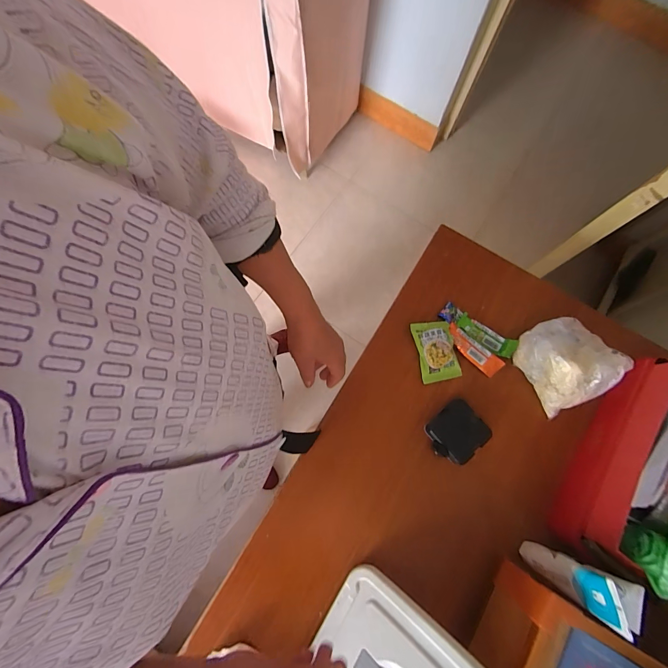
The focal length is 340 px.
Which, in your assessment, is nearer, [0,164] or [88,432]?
[0,164]

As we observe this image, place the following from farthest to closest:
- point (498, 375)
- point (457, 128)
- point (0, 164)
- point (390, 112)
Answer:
point (457, 128), point (390, 112), point (498, 375), point (0, 164)

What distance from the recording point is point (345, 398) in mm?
549

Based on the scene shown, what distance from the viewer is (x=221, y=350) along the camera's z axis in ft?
0.719

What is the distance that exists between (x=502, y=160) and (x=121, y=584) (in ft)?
7.445

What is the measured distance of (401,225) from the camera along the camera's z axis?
1.477 metres

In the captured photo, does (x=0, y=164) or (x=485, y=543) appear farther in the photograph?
(x=485, y=543)

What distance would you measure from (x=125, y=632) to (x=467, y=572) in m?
0.422

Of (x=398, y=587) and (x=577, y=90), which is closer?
(x=398, y=587)

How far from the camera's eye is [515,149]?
1.886 m

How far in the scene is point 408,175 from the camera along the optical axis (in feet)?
5.034

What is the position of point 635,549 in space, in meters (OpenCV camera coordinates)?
(0.358, 0.256, 0.408)

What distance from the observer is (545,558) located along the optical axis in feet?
1.459

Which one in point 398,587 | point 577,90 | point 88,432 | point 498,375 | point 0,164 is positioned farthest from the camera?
point 577,90

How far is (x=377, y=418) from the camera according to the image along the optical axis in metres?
0.541

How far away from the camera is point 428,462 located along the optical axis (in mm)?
521

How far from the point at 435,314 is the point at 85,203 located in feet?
1.663

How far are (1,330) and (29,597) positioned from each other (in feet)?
0.370

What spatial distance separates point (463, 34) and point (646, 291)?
1175 millimetres

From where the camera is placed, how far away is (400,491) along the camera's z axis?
0.513 m

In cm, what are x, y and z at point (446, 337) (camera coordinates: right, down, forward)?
(18.0, 0.5, 54.7)

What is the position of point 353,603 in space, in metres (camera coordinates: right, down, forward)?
(0.026, 0.352, 0.449)

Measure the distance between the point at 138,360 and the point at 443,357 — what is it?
0.460m
